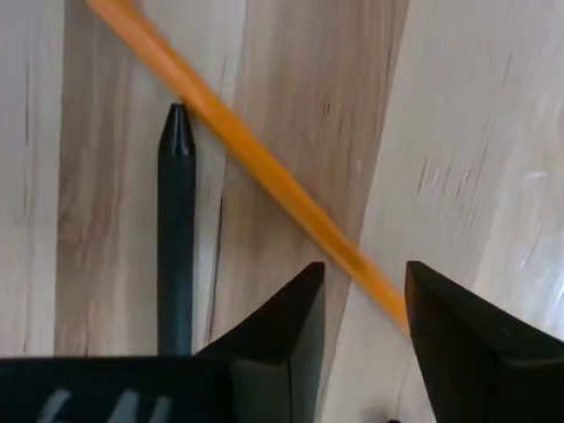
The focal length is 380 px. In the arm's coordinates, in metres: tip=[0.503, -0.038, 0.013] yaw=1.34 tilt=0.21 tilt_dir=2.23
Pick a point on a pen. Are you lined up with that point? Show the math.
Pen: pixel (176, 235)
Where the gripper would land: (360, 263)
Error right in the picture ≈ -0.054 m
Error up in the picture ≈ 0.012 m
Picture right, in the arm's axes = (cos(yaw), sin(yaw)) = (cos(1.34), sin(1.34)) = (0.229, 0.973)
Picture up, in the arm's axes = (-sin(yaw), cos(yaw)) = (-0.973, 0.229)
Move = error right × picture right + error up × picture up = -0.054 × (0.229, 0.973) + 0.012 × (-0.973, 0.229) = (-0.024, -0.050) m
Target = tip + move = (0.503, -0.038) + (-0.024, -0.050) = (0.479, -0.088) m
Length of the move = √((-0.024)² + (-0.050)²) = 0.055 m
Lined up (within 0.02 m)? 0.055 ≥ 0.02, so no
